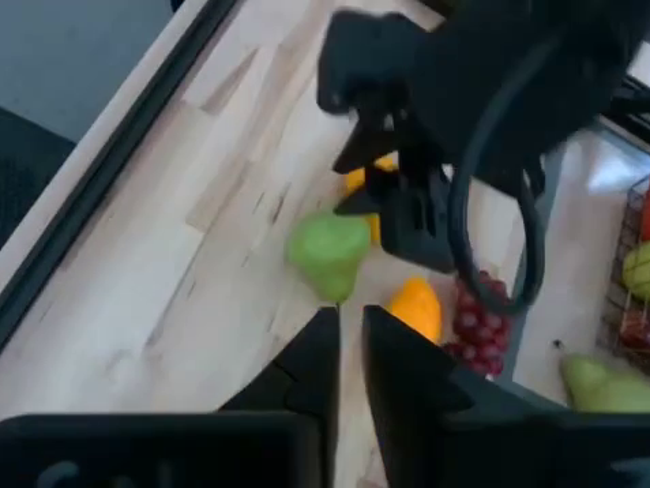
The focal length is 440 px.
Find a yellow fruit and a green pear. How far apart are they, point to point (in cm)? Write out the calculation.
Yellow fruit: at (416, 307), depth ~ 40.6 cm
Green pear: at (330, 237), depth ~ 39.0 cm
Gap across the image ~ 10.2 cm
Depth gap = 40.6 - 39.0 = 1.6 cm
Total distance = sqrt(gap across the image**2 + depth gap**2) = sqrt(10.2**2 + 1.6**2) = 10.3 cm
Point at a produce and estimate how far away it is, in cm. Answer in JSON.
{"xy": [607, 390], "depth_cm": 43.3}
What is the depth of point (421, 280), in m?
0.43
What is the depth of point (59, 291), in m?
0.37
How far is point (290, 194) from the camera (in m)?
0.45
